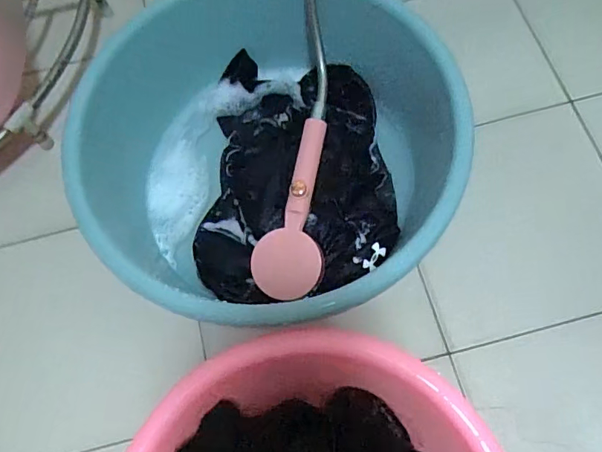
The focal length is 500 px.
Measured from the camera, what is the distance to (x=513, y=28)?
81.1cm

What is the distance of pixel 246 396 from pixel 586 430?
410mm

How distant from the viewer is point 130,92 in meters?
0.634

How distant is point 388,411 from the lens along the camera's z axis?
563 millimetres

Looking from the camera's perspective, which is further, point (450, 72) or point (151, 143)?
point (151, 143)

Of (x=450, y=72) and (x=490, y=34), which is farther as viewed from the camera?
(x=490, y=34)

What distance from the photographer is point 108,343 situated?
710 millimetres

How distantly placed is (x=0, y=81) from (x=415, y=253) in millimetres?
733

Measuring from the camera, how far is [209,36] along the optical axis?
67.2 centimetres

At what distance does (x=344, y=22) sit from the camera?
681 mm

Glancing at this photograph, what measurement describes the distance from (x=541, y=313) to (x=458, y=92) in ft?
1.008

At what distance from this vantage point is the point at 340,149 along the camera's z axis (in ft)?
2.238

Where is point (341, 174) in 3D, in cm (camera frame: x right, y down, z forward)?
(5.4, -6.9, 66.6)

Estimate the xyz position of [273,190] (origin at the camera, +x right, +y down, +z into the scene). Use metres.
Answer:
(-0.037, -0.047, 0.664)

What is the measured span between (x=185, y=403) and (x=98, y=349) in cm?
28.3

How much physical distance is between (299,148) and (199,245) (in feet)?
0.614

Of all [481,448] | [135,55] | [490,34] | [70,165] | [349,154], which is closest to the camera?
[481,448]

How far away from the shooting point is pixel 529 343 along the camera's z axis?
63.2cm

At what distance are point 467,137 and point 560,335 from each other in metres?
0.299

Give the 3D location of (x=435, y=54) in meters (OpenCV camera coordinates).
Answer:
(0.152, -0.194, 0.562)

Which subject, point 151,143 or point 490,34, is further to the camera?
point 490,34

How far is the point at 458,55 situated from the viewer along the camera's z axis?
2.678 ft

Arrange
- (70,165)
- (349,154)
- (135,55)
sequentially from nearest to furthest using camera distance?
(70,165) → (135,55) → (349,154)
